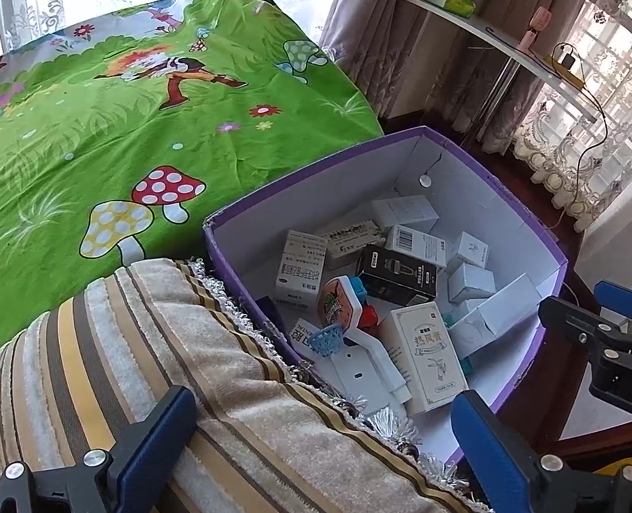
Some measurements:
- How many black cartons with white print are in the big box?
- One
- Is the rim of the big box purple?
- Yes, it's purple
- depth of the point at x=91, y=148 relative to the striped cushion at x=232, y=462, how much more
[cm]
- 18.7 cm
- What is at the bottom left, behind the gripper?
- A striped cushion
